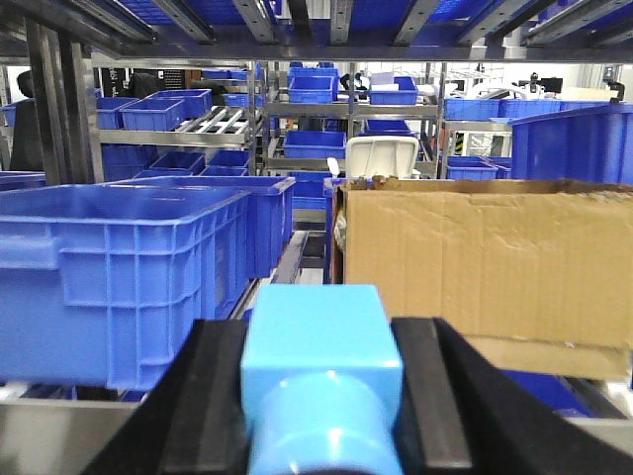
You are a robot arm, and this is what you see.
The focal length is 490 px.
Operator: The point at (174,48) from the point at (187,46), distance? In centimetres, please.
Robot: I'd say 2.9 cm.
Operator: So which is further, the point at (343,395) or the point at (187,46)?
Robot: The point at (187,46), it's more distant.
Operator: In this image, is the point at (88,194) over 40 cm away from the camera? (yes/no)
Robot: Yes.
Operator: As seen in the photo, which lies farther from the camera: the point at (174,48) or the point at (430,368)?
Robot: The point at (174,48) is the farther one.
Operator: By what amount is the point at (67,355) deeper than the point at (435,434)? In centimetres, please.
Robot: The gap is 40.7 cm.
